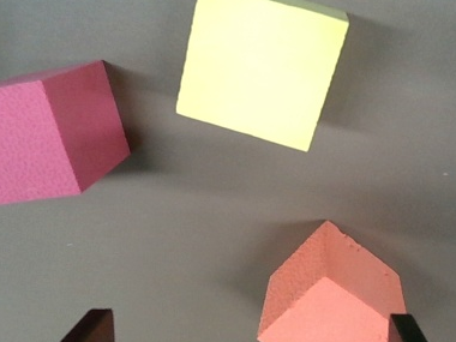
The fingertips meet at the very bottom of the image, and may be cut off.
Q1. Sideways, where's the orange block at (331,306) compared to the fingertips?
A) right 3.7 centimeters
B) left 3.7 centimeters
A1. A

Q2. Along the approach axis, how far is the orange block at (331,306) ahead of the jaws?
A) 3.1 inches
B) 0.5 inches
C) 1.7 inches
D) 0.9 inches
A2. A

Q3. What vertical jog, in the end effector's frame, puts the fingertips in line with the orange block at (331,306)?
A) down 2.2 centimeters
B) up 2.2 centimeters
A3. A

